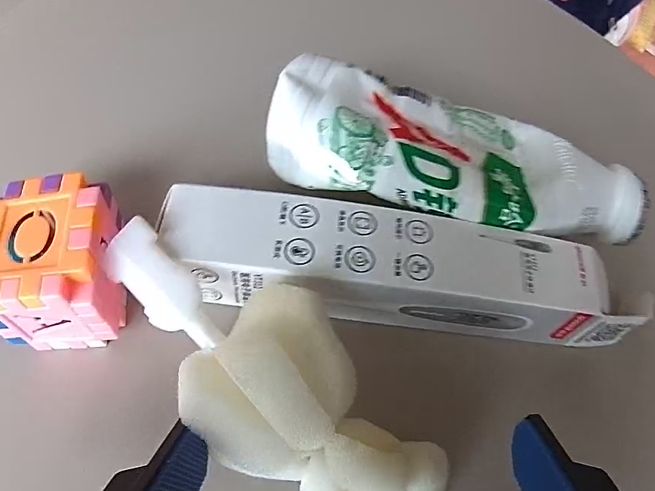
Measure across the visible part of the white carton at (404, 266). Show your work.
Physical size ≈ 3.6 cm
Endpoints: (397, 325), (411, 210)
Size in pixels = √((411 - 397)² + (325 - 210)²) = 116 px
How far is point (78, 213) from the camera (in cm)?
10.3
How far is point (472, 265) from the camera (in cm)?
13.4
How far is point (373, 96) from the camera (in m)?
0.143
